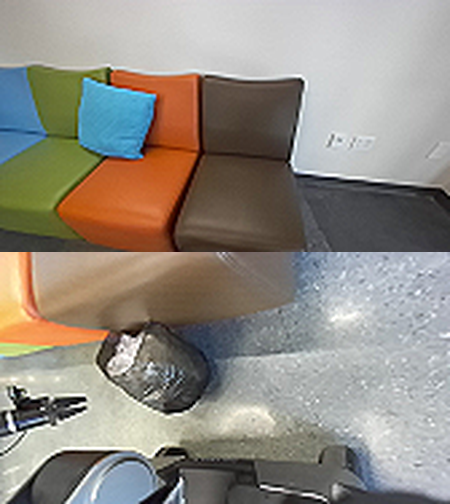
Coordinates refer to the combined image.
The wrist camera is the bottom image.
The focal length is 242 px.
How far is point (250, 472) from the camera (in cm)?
53.6
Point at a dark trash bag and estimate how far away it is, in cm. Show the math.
Location: (161, 374)
Edges: (133, 394), (174, 335)
Apparent size = sqrt((174 - 133)**2 + (394 - 335)**2) = 72 px
Real size ~ 20.2 cm
Depth = focal length * real size / apparent size = 242 * 20.2 / 72 = 67.9 cm
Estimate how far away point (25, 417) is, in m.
0.58
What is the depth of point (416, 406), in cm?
55.0
